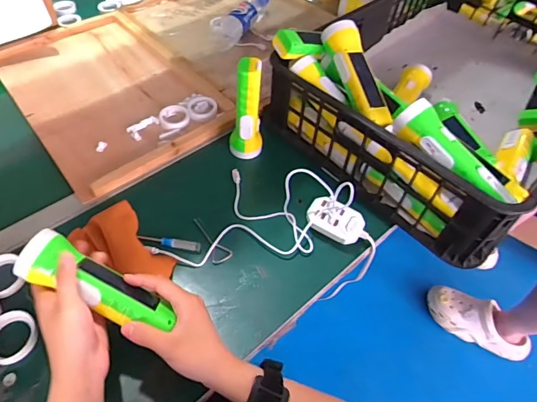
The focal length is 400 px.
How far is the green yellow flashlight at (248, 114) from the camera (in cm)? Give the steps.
Endpoints: (246, 56), (245, 160)
True size ≈ 16.0 cm
Size in the image = √((246 - 245)² + (160 - 56)²) = 104 px
Depth = focal length × true size / size in the image = 400 × 16.0 / 104 = 61.5 cm
